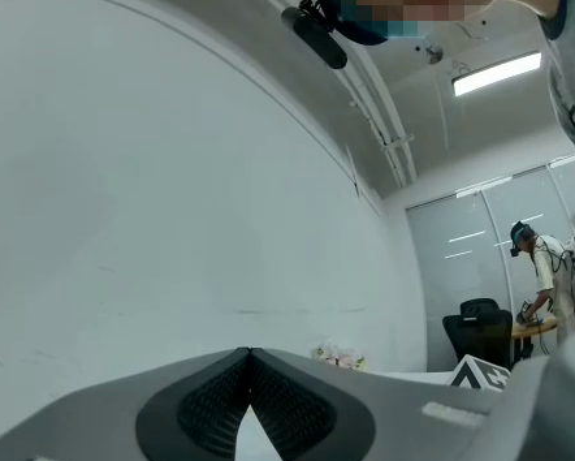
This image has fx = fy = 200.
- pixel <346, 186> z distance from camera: 152.6 cm
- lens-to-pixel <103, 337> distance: 20.1 cm
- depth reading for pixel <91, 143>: 26.7 cm
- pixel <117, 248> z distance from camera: 27.0 cm
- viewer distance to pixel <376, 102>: 163.1 cm
